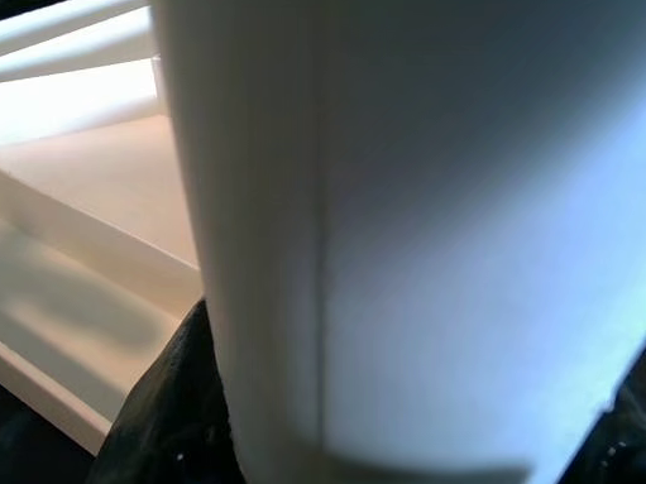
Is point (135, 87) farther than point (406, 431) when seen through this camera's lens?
Yes

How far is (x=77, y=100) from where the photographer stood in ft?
0.789

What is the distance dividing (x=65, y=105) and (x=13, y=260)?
8.7 cm

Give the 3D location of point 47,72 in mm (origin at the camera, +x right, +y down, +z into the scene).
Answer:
(-152, -94, 276)

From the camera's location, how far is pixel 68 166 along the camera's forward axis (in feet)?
0.723

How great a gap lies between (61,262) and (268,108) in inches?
7.57

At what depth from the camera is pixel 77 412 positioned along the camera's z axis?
0.415 ft

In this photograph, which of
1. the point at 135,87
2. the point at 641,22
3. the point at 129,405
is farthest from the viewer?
the point at 135,87

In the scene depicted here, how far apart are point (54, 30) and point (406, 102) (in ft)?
1.087

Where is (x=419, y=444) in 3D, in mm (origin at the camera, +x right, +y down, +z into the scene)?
(10, 21, 54)

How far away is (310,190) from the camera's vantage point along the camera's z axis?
0.046 m

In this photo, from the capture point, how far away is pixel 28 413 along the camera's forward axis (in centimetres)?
14.3

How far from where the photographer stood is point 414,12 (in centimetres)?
3.8

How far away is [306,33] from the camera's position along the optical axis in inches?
1.58

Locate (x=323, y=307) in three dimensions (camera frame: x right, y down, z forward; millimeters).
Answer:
(0, 7, 51)

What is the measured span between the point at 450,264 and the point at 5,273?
182 mm

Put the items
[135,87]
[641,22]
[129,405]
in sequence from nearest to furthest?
1. [641,22]
2. [129,405]
3. [135,87]

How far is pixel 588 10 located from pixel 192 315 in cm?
6.3

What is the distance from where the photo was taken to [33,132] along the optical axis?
23.5 cm

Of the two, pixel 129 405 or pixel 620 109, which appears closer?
pixel 620 109

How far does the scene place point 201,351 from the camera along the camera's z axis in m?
0.067

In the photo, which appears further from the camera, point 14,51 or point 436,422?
point 14,51
